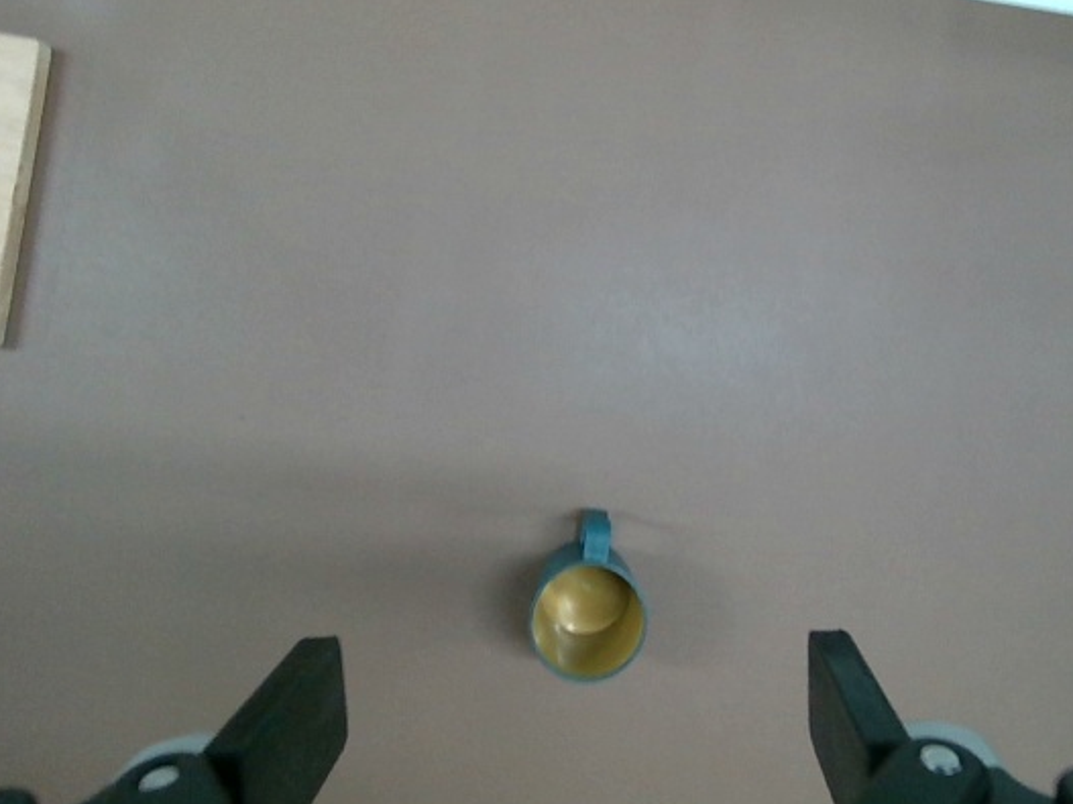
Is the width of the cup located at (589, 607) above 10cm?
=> no
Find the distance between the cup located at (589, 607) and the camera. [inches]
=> 24.5
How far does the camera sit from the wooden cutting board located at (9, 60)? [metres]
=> 0.589
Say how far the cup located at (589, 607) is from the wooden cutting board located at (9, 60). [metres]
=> 0.607
